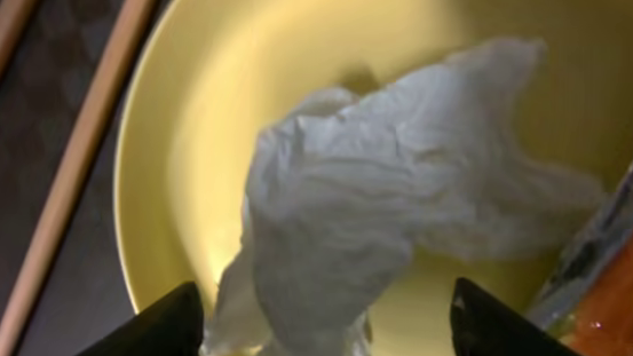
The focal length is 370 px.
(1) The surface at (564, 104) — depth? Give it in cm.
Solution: Roughly 11.3 centimetres.
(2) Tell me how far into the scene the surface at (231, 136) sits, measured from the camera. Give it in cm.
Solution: Depth: 12.1 centimetres.
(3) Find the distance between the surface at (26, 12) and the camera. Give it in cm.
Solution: Depth: 12.7 centimetres.
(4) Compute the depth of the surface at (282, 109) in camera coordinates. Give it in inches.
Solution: Its depth is about 4.7 inches.
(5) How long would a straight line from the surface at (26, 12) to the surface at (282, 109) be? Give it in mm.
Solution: approx 95 millimetres
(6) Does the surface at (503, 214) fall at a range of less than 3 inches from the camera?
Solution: no
